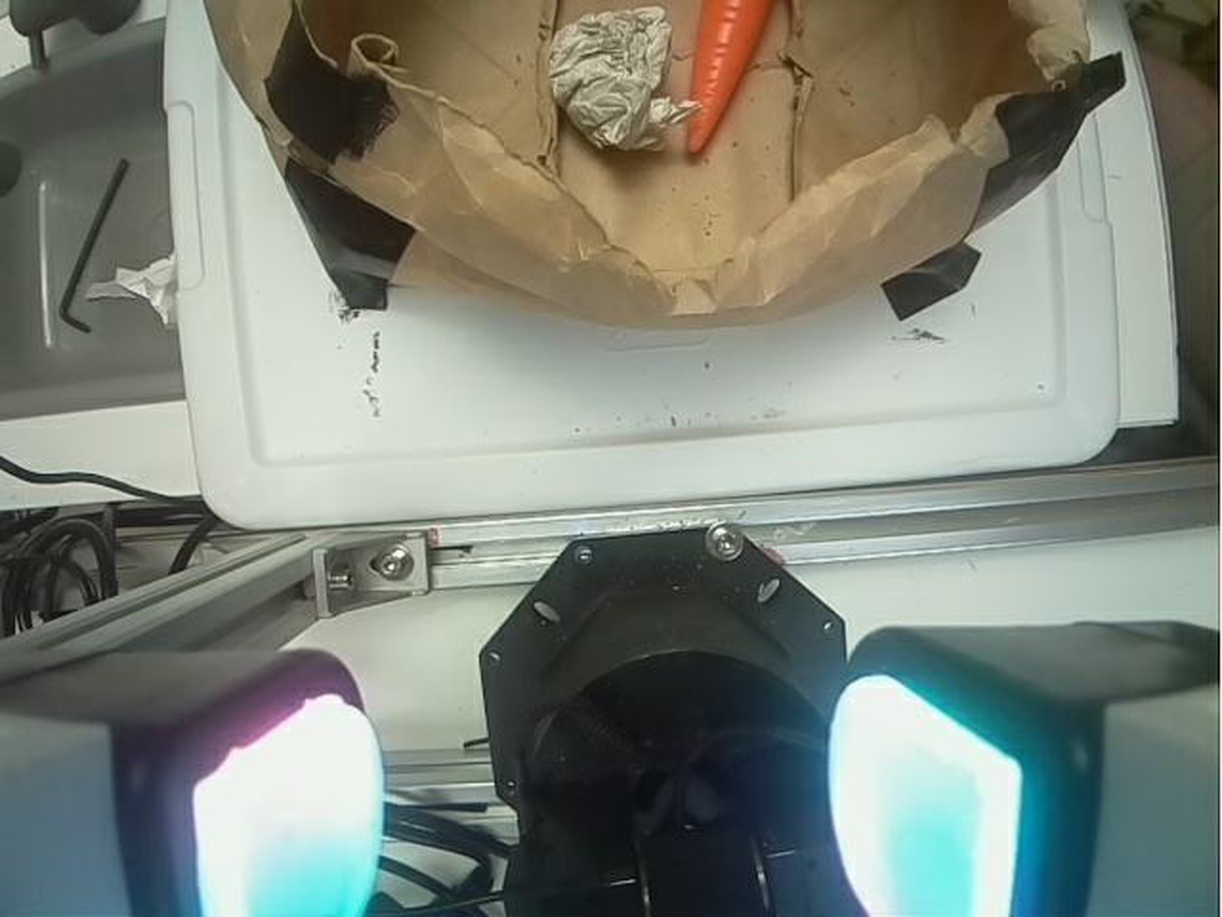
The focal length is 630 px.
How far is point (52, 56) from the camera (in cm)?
26.7
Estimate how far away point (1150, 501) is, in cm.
27.5
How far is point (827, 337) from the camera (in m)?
0.269
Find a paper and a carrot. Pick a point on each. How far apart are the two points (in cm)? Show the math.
Paper: pixel (608, 58), depth ≈ 23.3 cm
Carrot: pixel (715, 71), depth ≈ 24.9 cm
Gap across the image ≈ 4.5 cm
Depth gap = 24.9 - 23.3 = 1.6 cm
Total distance = √(gap across the image² + depth gap²) = √(4.5² + 1.6²) = 4.8 cm
